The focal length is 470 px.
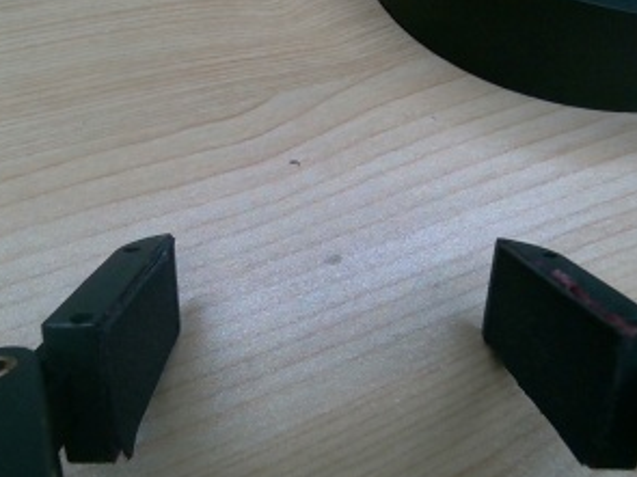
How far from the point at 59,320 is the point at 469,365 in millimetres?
90

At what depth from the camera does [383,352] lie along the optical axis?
113 millimetres

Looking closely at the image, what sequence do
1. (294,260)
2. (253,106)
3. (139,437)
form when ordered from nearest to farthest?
(139,437)
(294,260)
(253,106)

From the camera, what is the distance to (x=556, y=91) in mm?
154

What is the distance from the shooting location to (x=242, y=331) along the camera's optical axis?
0.369 feet

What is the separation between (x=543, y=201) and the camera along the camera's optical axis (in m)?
0.136

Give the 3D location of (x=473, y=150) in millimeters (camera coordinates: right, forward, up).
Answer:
(46, 144, 27)

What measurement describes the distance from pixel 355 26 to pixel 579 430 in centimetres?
14.3

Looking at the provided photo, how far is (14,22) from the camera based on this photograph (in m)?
0.157

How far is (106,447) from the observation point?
0.208ft

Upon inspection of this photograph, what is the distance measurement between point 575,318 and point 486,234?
0.192 ft

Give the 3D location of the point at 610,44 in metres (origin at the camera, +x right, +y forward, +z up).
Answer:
(0.082, 0.138, 0.055)

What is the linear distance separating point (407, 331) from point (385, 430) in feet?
0.078

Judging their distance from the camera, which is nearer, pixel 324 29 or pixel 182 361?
pixel 182 361

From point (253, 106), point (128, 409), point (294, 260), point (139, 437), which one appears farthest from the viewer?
point (253, 106)

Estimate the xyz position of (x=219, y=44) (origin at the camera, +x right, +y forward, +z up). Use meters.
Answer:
(-0.034, 0.159, 0.067)

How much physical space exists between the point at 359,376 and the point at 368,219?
4.3 cm

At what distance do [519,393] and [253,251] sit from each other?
72mm

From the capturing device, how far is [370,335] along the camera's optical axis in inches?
4.52

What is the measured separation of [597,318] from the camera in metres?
0.069

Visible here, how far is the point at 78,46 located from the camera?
0.154 meters

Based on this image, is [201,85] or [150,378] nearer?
[150,378]

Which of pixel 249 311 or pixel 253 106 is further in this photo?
pixel 253 106
